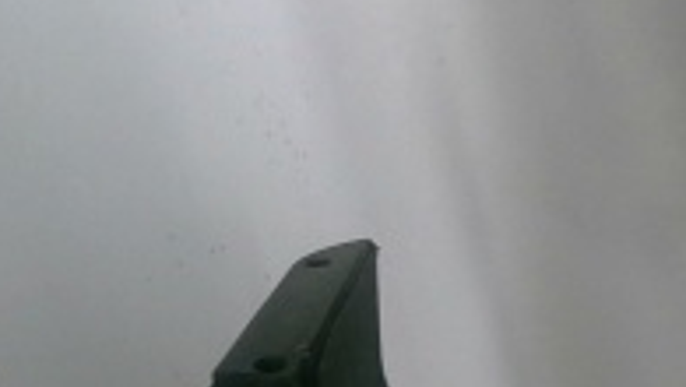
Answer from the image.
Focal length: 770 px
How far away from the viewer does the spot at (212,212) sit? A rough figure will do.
18 cm
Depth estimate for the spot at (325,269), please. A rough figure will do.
10 cm
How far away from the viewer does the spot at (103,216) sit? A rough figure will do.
18 cm
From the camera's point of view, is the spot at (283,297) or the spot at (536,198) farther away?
the spot at (536,198)
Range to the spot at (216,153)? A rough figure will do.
18 cm
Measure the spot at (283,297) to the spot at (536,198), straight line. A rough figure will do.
9 cm
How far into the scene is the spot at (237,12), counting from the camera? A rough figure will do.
17 cm
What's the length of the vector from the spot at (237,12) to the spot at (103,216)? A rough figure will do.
5 cm
